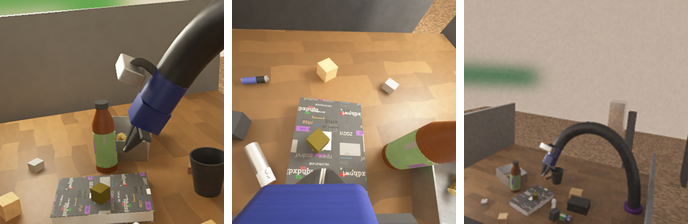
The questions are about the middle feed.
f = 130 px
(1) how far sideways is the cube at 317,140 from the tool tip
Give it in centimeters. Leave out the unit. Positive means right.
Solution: -1.5
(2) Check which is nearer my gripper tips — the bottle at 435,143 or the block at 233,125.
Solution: bottle
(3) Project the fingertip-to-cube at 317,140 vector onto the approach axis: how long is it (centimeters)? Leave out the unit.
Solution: 8.3
